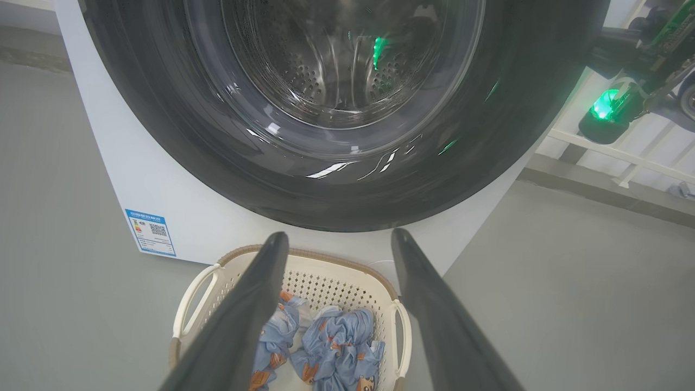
depth at the surface at (381, 327) = 44.3cm
depth at the washing machine at (179, 206) = 42.8cm
depth at the surface at (353, 148) = 36.6cm
depth at the surface at (545, 124) = 27.2cm
